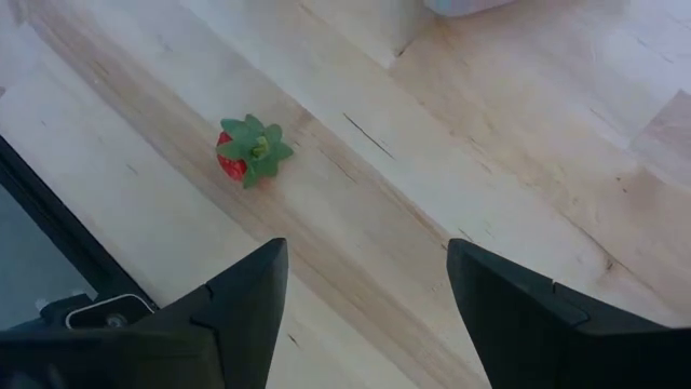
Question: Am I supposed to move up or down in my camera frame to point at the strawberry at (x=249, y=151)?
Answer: Up

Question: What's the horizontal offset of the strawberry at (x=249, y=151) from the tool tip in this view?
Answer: Left: 5.8 cm

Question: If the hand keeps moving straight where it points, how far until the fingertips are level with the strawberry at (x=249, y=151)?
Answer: Approximately 7.5 cm

